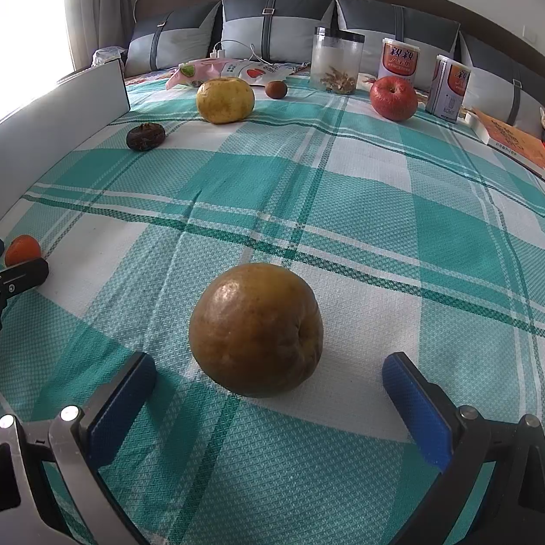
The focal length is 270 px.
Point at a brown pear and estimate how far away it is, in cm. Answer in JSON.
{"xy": [256, 329], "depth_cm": 7.3}
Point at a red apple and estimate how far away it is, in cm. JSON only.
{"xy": [393, 97], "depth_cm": 25.4}
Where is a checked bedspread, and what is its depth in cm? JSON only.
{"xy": [416, 223], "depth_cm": 16.0}
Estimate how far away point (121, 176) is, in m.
0.20
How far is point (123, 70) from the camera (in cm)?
101.0
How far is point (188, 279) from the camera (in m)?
0.13
